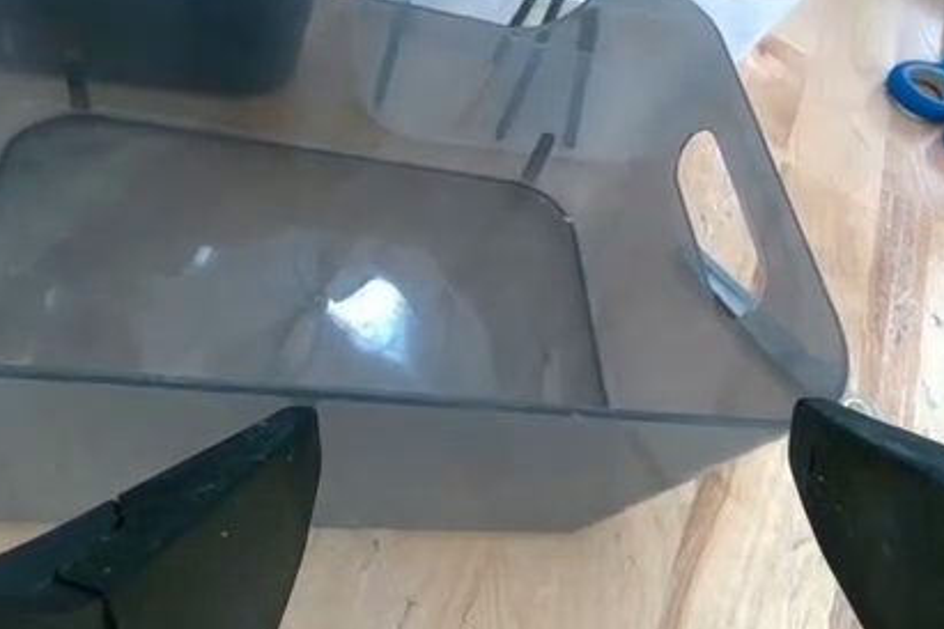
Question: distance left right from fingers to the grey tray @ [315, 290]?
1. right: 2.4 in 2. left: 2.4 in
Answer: 2

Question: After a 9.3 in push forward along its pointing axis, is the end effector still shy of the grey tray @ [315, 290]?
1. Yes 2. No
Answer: 2

